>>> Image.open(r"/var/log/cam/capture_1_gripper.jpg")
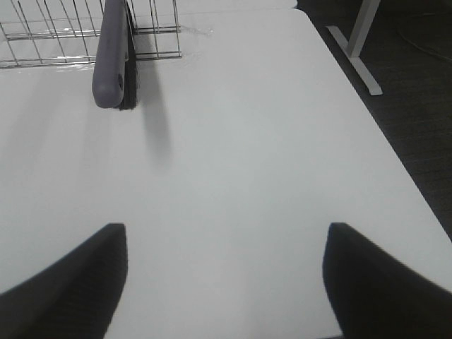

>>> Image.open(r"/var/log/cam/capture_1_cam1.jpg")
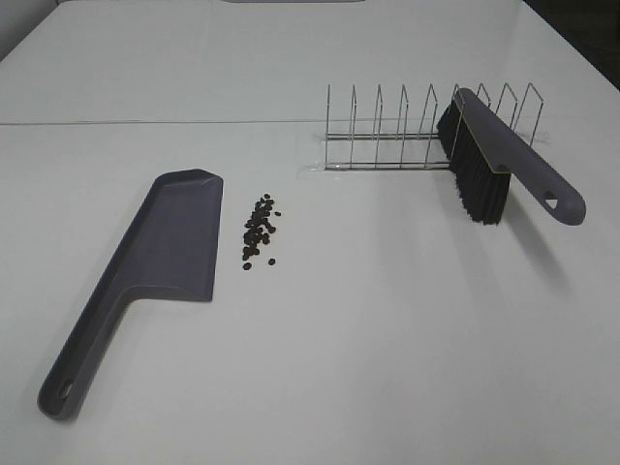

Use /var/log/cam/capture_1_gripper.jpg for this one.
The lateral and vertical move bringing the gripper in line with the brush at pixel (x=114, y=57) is 10.9 centimeters to the left and 3.8 centimeters up.
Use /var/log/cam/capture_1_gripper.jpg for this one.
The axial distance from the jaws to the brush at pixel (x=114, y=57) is 27.8 centimeters.
